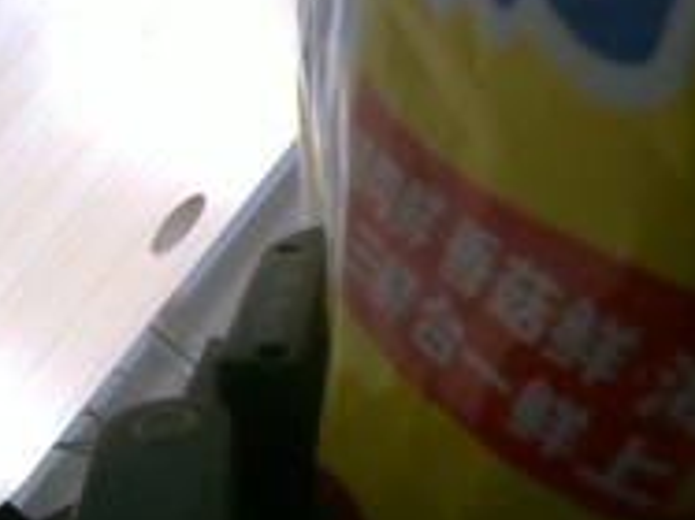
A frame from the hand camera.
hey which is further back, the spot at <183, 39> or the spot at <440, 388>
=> My answer is the spot at <183, 39>.
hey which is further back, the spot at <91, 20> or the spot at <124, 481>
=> My answer is the spot at <91, 20>.
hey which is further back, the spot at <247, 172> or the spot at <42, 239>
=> My answer is the spot at <247, 172>.
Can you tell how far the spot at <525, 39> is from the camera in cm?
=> 5.1 centimetres or so.
